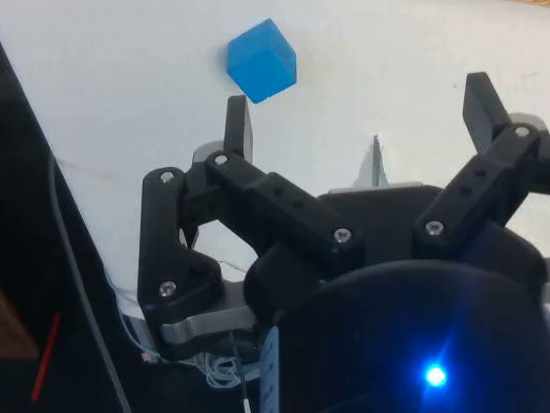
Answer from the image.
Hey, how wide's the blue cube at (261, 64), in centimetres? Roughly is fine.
7 cm

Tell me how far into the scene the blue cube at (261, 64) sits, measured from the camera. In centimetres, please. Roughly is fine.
57 cm

